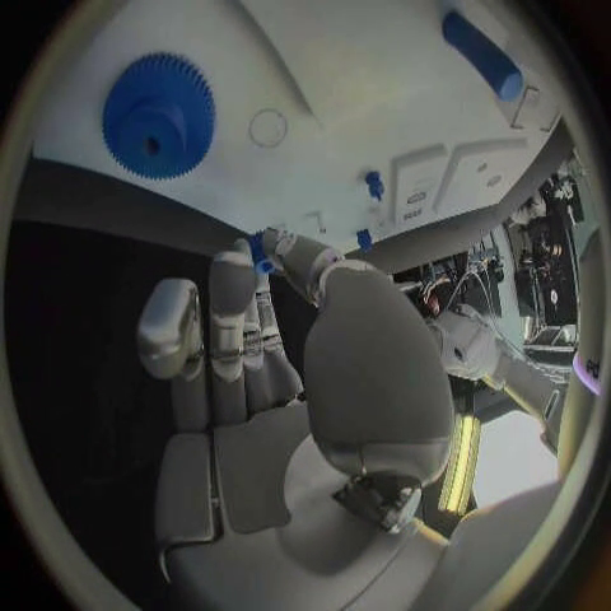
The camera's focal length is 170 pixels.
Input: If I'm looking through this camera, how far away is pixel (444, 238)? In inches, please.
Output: 12.4 in
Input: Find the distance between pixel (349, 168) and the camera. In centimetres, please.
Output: 12.5 cm
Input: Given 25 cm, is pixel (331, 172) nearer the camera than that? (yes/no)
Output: Yes
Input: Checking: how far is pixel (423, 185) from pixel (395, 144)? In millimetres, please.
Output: 66 mm
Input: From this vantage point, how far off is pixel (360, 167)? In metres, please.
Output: 0.125 m
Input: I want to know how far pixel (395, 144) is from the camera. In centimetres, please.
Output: 10.1 cm
